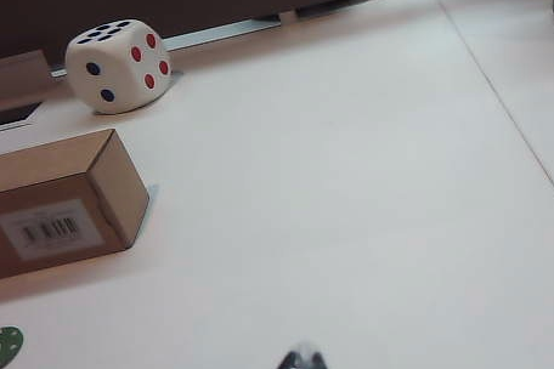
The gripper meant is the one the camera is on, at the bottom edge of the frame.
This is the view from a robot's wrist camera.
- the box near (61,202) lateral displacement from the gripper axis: Left: 0.192 m
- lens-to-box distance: 0.370 m
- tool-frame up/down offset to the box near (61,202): Down: 0.147 m
